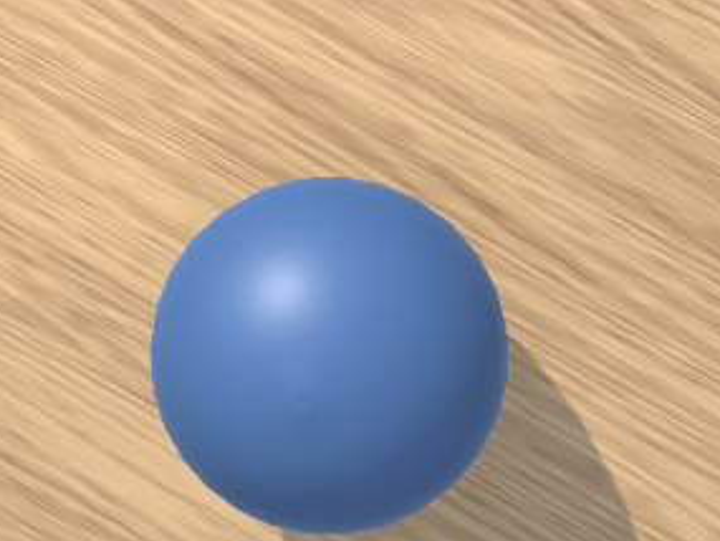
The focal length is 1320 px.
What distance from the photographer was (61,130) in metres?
0.302

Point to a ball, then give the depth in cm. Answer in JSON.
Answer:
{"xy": [329, 355], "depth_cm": 23.2}

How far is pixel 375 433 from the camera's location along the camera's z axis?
0.235m

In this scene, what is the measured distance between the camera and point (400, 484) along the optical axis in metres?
0.243

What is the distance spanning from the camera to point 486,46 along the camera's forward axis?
0.951 ft
